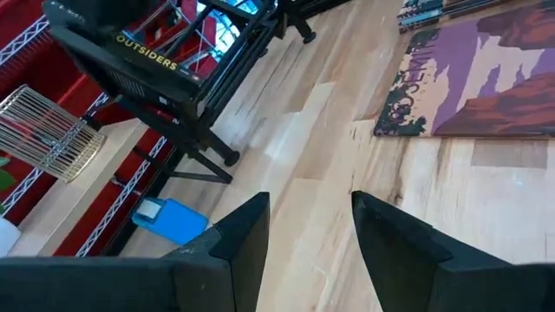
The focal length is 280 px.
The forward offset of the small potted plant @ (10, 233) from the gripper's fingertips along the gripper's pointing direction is 0.201 m.
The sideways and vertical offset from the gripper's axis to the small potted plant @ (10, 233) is 0.351 m to the left and 0.152 m down.
